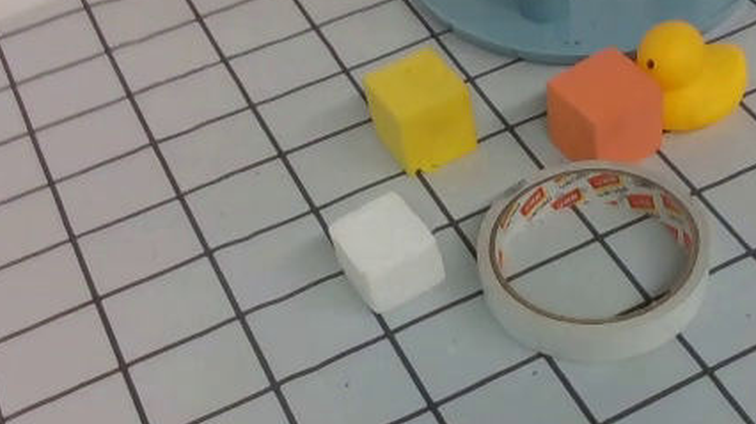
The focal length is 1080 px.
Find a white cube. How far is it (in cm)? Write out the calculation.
Position in the image: (387, 252)
Edges: (363, 207), (412, 297)
Size in pixels = √((412 − 363)² + (297 − 207)²) = 102 px
True size ≈ 4.1 cm
Depth = focal length × true size / size in pixels = 1080 × 4.1 / 102 = 43.4 cm
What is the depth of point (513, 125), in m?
0.50
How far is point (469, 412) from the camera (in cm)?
40.3
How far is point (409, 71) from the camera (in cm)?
46.8
